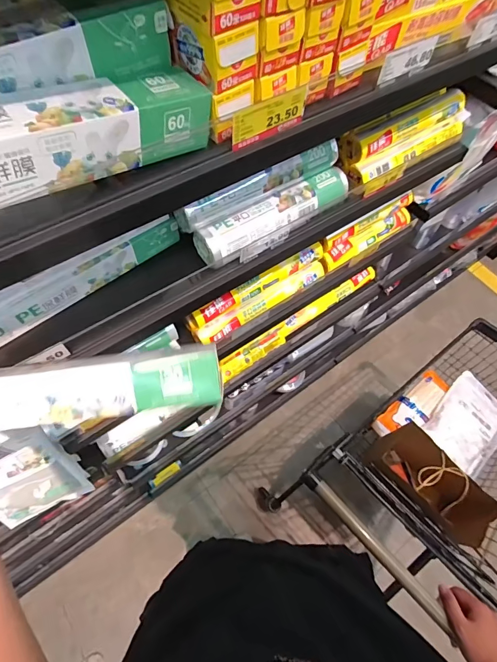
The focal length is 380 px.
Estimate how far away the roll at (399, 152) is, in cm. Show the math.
Edge pixels: (345, 175), (467, 116)
Physical span ≈ 23.4 cm
Apparent span = √((467 − 345)² + (175 − 116)²) = 136 px
Depth = focal length × physical span ÷ apparent span = 380 × 23.4 ÷ 136 = 65.4 cm
